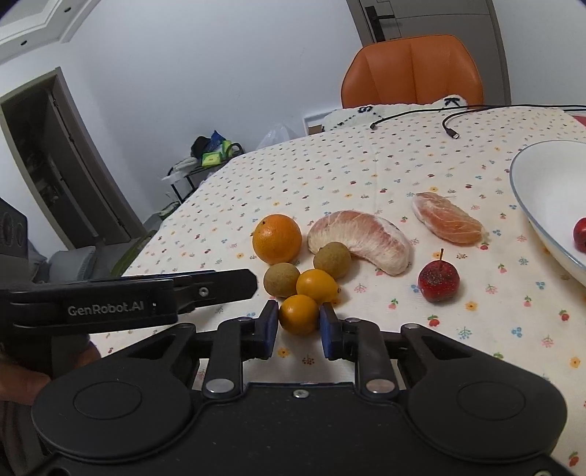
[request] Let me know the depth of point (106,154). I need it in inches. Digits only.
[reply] 81.5
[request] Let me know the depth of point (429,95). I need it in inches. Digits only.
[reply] 27.4
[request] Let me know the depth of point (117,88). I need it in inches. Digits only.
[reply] 66.4
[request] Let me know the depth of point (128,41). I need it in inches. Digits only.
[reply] 54.7
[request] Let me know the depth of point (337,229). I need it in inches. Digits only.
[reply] 8.4
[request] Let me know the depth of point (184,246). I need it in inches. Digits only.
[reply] 12.5
